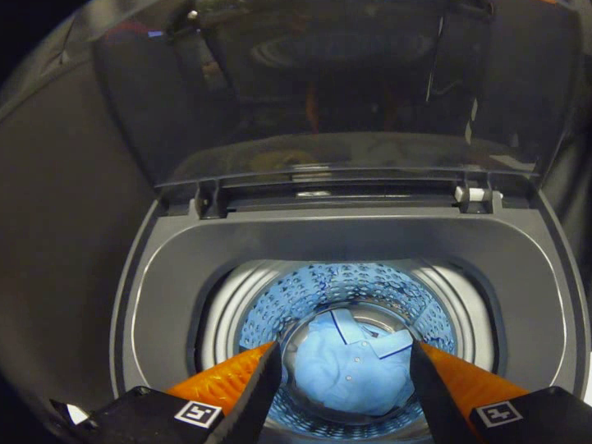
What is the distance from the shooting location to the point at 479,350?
6.67 inches

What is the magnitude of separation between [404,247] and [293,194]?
0.107m

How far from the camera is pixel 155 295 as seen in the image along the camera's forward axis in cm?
20.3

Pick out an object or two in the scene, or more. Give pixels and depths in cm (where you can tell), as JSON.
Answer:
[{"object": "top-loading washing machine", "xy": [345, 240], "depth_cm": 21.4}, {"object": "light blue shirt", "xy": [348, 372]}, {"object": "perforated drum", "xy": [345, 290]}]

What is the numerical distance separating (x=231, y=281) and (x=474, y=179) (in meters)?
0.245

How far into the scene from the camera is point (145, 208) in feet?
0.812

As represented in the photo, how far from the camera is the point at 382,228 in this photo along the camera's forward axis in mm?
197

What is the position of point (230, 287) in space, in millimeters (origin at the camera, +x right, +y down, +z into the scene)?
(-67, 72, 256)

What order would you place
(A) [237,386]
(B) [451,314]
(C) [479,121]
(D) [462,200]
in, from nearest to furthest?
(A) [237,386], (C) [479,121], (D) [462,200], (B) [451,314]

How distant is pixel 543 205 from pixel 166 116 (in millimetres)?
314

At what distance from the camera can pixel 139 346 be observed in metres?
0.166

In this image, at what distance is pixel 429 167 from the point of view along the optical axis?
0.601 feet

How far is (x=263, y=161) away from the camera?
0.205 m

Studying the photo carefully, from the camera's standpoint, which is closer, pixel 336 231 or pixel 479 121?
pixel 479 121

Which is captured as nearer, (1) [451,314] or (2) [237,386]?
(2) [237,386]

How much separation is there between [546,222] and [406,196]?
12.4 centimetres

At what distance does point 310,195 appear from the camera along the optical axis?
22.3cm

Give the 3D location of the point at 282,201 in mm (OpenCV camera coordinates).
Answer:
(-12, -20, 225)
